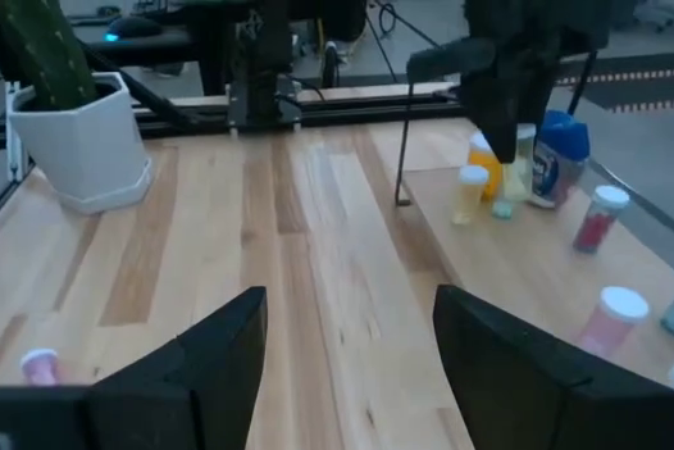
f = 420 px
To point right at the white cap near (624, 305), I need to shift 189 mm to the right and 80 mm down.
